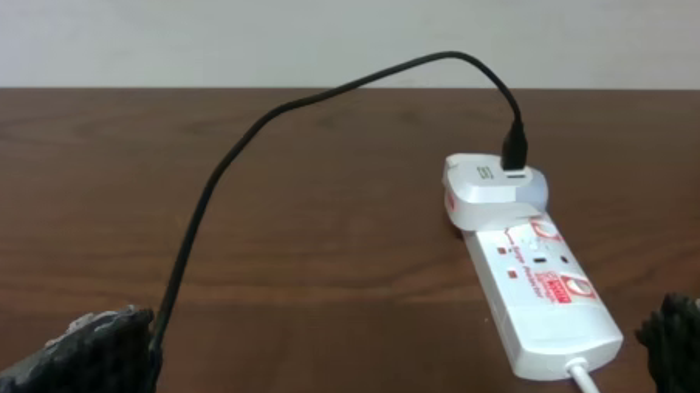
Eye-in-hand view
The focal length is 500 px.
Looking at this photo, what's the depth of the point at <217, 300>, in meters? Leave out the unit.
0.331
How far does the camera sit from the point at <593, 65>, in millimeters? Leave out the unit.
616
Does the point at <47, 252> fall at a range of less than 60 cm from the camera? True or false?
true
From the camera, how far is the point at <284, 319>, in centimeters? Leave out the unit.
31.7
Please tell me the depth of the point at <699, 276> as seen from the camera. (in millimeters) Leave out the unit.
336
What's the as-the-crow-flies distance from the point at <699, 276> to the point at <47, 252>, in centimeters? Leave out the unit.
46.0
